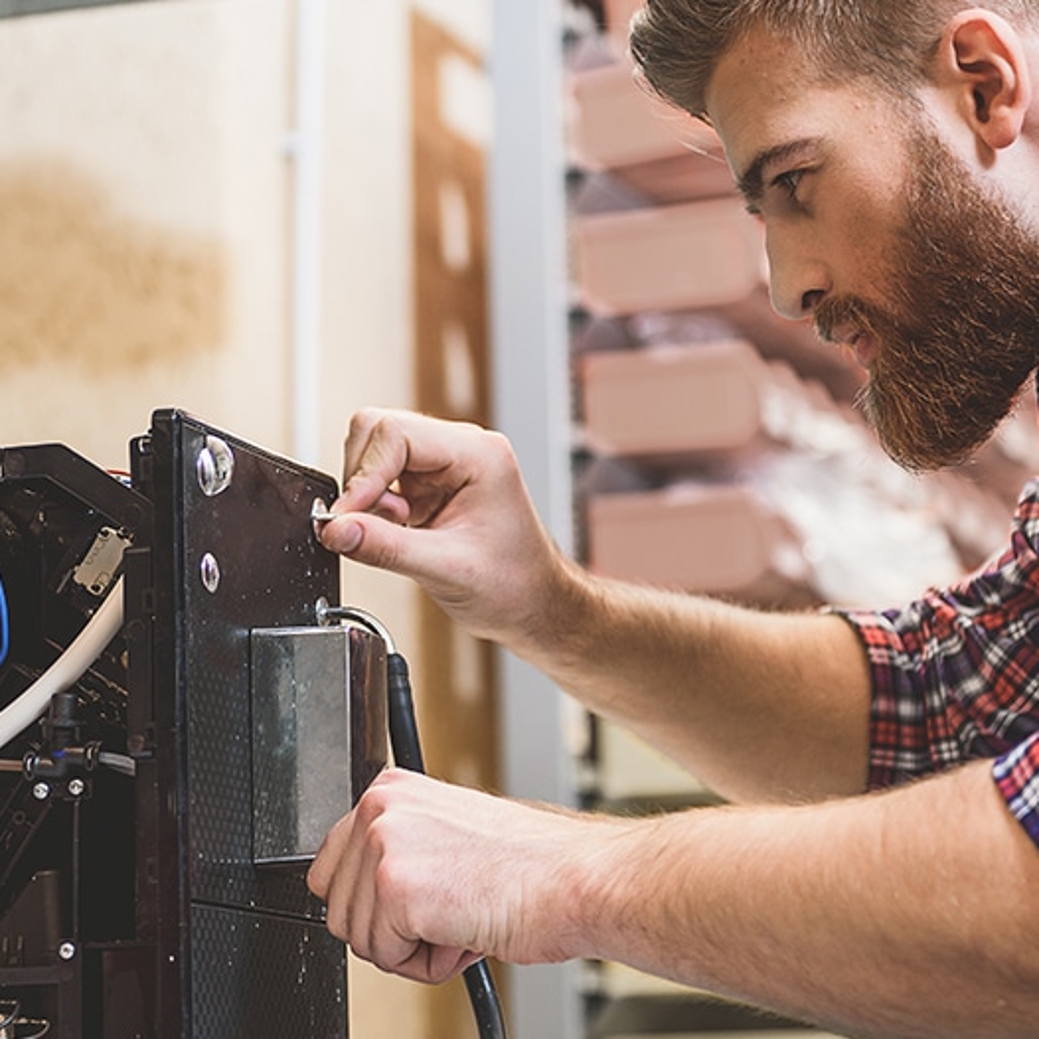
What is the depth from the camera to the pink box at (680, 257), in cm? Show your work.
Edges: (571, 273), (765, 248)
Physical size parallel to the image plane ≈ 26.5 cm
Apparent size = √((765 - 571)² + (273 - 248)²) = 196 px
Focal length ≈ 2380 px
Distance = focal length · physical size / apparent size = 2380 · 26.5 / 196 = 321.8 cm
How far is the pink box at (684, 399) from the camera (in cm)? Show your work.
Edges: (579, 406), (763, 394)
Physical size parallel to the image plane ≈ 24.6 cm
Apparent size = √((763 - 579)² + (406 - 394)²) = 184 px
Distance = focal length · physical size / apparent size = 2380 · 24.6 / 184 = 318.2 cm
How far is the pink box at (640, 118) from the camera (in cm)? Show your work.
Edges: (570, 133), (716, 133)
Physical size parallel to the image plane ≈ 19.9 cm
Apparent size = 716 - 570 = 146 px
Distance = focal length · physical size / apparent size = 2380 · 19.9 / 146 = 324.4 cm
